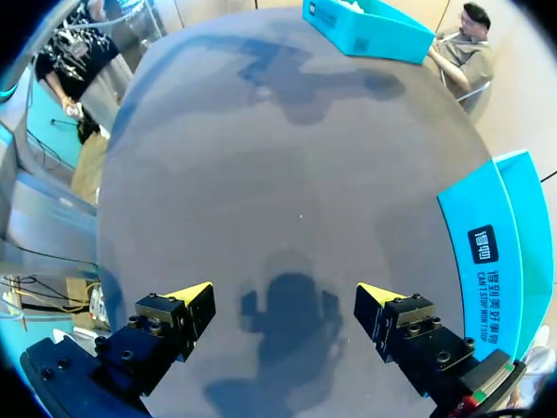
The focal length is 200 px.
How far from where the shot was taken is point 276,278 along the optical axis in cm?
24.6

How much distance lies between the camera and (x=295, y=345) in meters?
0.217

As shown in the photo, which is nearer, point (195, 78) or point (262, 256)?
point (262, 256)

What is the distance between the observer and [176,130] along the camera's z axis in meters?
0.327

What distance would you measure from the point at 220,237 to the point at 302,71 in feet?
1.250

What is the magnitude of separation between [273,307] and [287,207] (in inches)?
5.35

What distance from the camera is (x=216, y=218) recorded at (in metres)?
0.272

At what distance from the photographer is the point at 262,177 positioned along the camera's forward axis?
287 millimetres

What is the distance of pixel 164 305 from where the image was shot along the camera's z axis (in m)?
0.064

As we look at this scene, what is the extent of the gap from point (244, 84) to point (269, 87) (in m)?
0.057

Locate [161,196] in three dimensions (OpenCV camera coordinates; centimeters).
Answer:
(-19.5, -2.2, 28.8)

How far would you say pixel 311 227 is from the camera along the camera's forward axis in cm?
26.2

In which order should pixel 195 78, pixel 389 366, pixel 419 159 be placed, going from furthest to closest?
pixel 195 78
pixel 419 159
pixel 389 366

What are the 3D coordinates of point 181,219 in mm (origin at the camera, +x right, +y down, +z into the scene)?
(-148, 16, 275)

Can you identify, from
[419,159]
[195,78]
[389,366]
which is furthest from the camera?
[195,78]

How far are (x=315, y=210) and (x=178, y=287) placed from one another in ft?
0.748

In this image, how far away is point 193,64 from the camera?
40.1 cm

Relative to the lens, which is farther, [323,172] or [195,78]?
[195,78]

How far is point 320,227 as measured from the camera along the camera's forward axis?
0.262 meters

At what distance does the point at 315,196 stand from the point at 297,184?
3.1cm

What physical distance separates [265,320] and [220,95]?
409 millimetres

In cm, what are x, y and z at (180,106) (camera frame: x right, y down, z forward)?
(-21.2, -22.0, 34.7)

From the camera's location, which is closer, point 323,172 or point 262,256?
point 262,256
